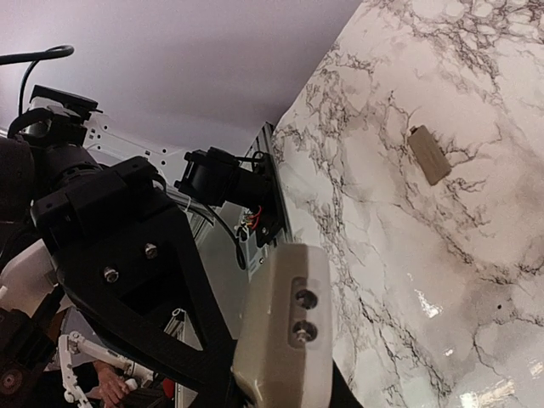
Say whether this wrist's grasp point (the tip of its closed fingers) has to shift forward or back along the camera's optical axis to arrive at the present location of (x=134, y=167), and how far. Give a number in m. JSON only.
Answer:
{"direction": "forward", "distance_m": 0.036}

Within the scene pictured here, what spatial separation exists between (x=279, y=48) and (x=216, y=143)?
270mm

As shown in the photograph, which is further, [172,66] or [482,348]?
[172,66]

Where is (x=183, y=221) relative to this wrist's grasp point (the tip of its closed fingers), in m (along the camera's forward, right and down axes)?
(0.038, -0.040, -0.042)

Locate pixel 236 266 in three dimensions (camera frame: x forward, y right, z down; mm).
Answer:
(538, -54, 120)

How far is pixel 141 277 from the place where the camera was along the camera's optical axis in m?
0.117

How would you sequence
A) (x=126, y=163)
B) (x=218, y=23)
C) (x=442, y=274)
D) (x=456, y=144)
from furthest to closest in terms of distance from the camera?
1. (x=218, y=23)
2. (x=456, y=144)
3. (x=442, y=274)
4. (x=126, y=163)

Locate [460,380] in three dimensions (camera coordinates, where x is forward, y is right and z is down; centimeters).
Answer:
(13.9, 12.9, 11.8)

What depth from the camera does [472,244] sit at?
0.564 feet

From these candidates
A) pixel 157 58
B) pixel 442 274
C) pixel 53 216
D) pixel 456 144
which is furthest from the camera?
pixel 157 58

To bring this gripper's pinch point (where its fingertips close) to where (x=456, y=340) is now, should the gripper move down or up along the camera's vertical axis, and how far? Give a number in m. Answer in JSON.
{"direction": "down", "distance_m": 0.044}

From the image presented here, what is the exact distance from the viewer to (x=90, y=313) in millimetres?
96

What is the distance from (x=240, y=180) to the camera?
1.543 ft

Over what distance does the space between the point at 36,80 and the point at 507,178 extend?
83.9cm

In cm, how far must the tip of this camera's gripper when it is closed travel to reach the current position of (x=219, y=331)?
2.4

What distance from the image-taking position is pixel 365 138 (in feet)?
1.056

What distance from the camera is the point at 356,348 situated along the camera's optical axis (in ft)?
0.764

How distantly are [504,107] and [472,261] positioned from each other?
0.123 metres

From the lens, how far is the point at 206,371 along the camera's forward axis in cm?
9.5

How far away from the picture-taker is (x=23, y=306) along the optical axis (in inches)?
3.97

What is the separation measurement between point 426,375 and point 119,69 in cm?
69.5

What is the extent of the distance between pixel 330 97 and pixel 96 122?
1.208 feet

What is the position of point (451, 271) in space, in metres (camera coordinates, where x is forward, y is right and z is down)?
(0.180, 0.136, 0.051)

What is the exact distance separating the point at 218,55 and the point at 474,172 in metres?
0.514

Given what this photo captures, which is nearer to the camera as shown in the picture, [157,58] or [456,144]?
[456,144]

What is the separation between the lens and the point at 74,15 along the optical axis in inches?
16.72
